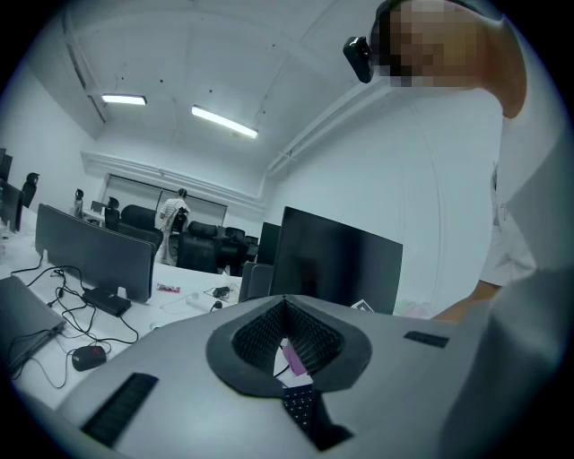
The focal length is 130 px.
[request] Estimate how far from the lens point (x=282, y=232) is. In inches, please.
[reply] 13.6
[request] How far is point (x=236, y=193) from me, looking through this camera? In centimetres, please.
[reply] 293.8
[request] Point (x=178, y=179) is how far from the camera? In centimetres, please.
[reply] 247.3
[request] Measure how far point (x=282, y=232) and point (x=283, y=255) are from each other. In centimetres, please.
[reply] 5.7
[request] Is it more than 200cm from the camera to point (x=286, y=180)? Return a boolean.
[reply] True
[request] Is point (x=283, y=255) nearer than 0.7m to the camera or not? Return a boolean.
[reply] True
